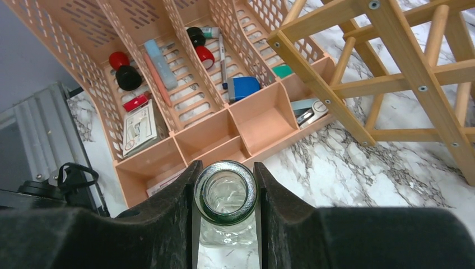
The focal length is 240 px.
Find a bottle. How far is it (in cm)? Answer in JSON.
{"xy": [224, 185], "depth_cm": 11.5}
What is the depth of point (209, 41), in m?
0.48
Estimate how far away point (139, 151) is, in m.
0.33
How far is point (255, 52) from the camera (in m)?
0.36
